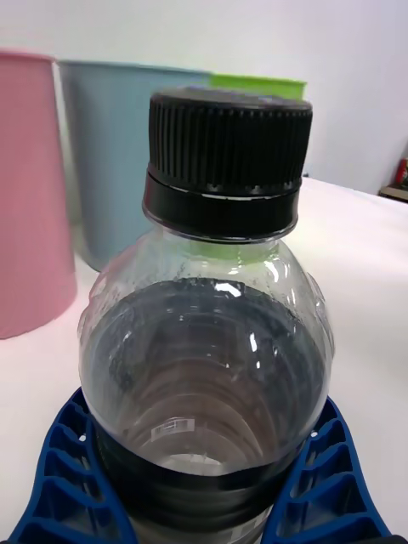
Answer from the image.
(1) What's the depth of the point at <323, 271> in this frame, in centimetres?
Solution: 45.2 cm
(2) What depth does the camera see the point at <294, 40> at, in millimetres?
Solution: 672 mm
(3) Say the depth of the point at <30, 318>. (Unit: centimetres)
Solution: 30.6 cm
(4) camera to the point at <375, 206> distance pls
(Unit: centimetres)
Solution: 73.1 cm
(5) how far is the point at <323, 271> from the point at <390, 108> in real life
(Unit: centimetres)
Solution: 96.6 cm
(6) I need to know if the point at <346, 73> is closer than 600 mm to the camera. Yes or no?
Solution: no
